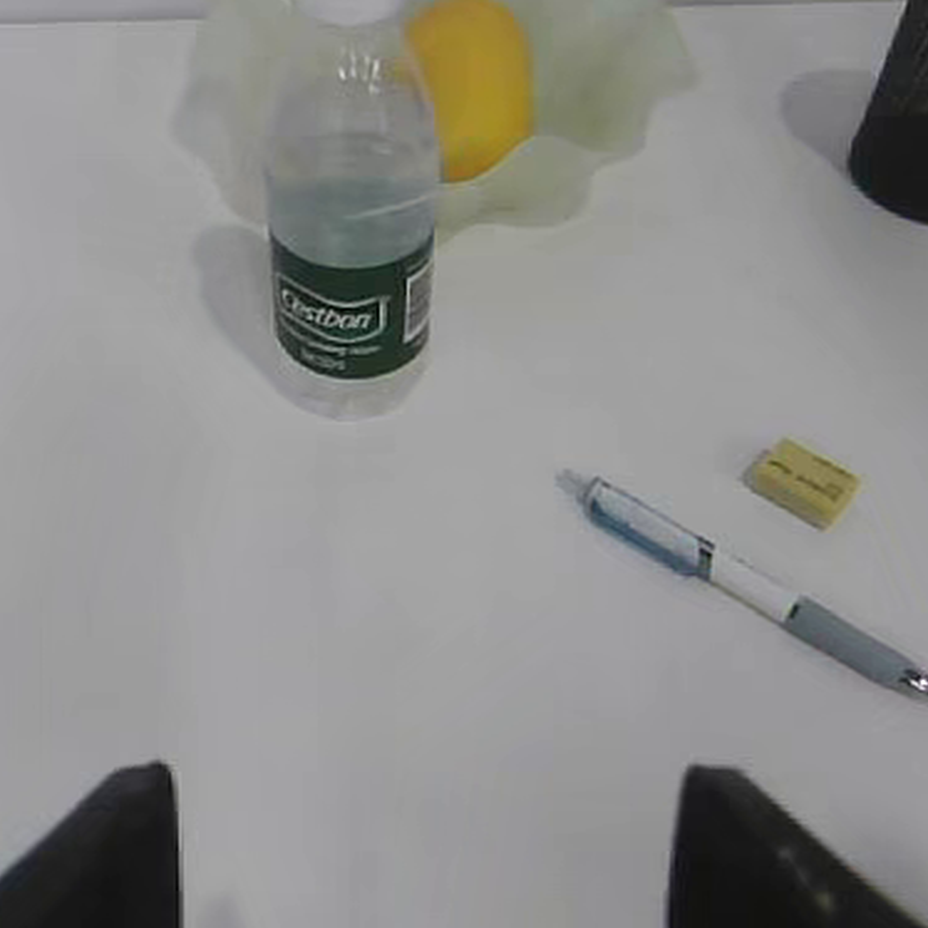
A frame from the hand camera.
**Question:** how far forward must the claw go to be level with the yellow eraser located at (x=800, y=480)
(in cm)
**Answer:** 32.3 centimeters

**Question:** Is the bottle located at (x=353, y=145) to the gripper's left or to its right?
**Answer:** left

**Question:** i need the depth for the grey pen located at (x=611, y=509)
(in cm)
**Answer:** 44.2 centimeters

**Question:** By how much, and which way, is the yellow eraser located at (x=800, y=480) off to the side of the gripper? (in cm)
**Answer:** 14.3 centimeters to the right

**Question:** how far forward along the gripper's axis is the bottle located at (x=353, y=145) relative to the finger tips
(in cm)
**Answer:** 30.1 centimeters

**Question:** Gripper-frame vertical error to the bottle located at (x=353, y=145)? (in cm)
**Answer:** 4.7 centimeters up

